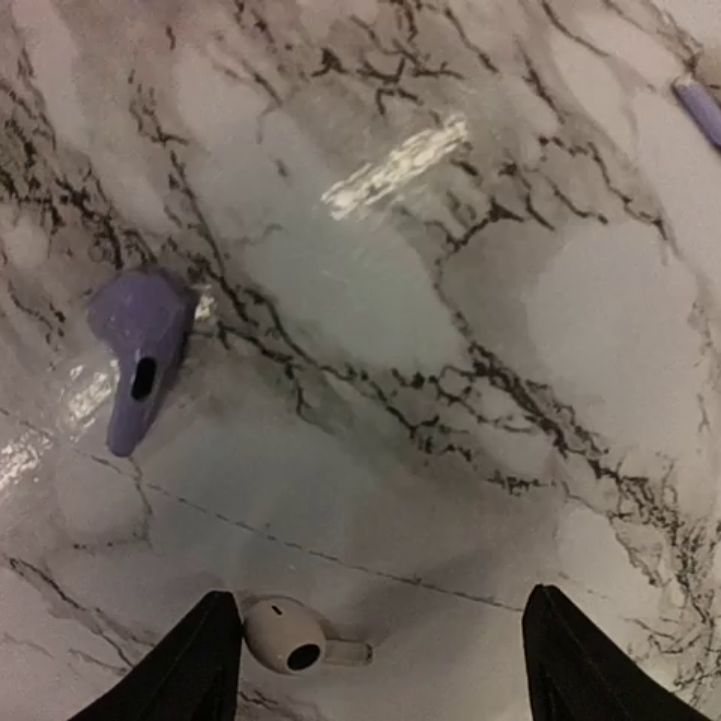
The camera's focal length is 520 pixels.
(1) how much left or right till im lined up with the white earbud seen at (x=287, y=639)
Solution: 1.9 cm to the left
(2) Please report the distance between the lens and the white earbud seen at (x=287, y=639).
Solution: 9.0 cm
